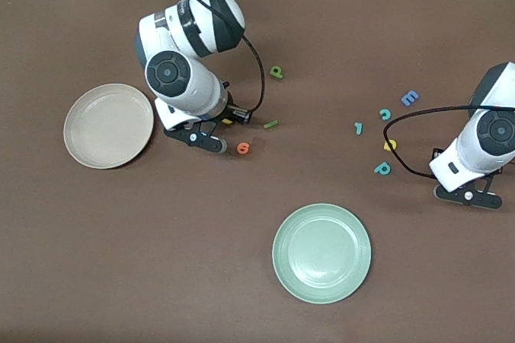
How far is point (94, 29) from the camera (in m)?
1.21
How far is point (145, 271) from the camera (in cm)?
101.8
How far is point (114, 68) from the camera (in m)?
1.17
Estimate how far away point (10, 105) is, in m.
1.14
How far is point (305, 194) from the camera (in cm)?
107.2
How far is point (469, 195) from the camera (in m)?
0.89
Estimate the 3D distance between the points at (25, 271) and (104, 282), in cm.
16.5
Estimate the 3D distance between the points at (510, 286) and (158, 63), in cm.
79.6
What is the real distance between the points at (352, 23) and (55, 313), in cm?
89.3
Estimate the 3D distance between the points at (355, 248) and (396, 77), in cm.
40.7
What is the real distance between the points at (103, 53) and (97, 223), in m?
0.41
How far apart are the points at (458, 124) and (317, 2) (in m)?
0.45
